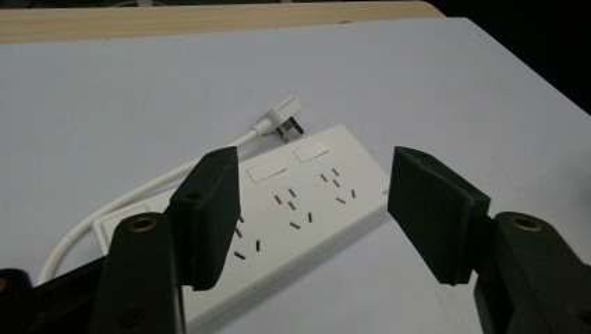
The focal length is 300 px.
From the camera's point of view, is the strip at x=307, y=209 or the plug at x=286, y=118 farther away?
Answer:
the plug
I'd like the distance from the camera to the surface at x=17, y=245.
Answer:
194 mm
Which of the surface at x=98, y=184 and the surface at x=177, y=130 is at the front, depth-wise?
Answer:
the surface at x=98, y=184
Between the surface at x=342, y=27 and the surface at x=255, y=139, what's closest to the camera?
Answer:
the surface at x=255, y=139
I want to know how far the surface at x=183, y=114 is from the camera.
Answer:
282 mm
Along the viewing direction, how far away is the surface at x=325, y=157?
Answer:
254 mm
Kindly provide the distance between the strip at x=307, y=209 and the plug at x=286, y=118.
Answer:
86 mm
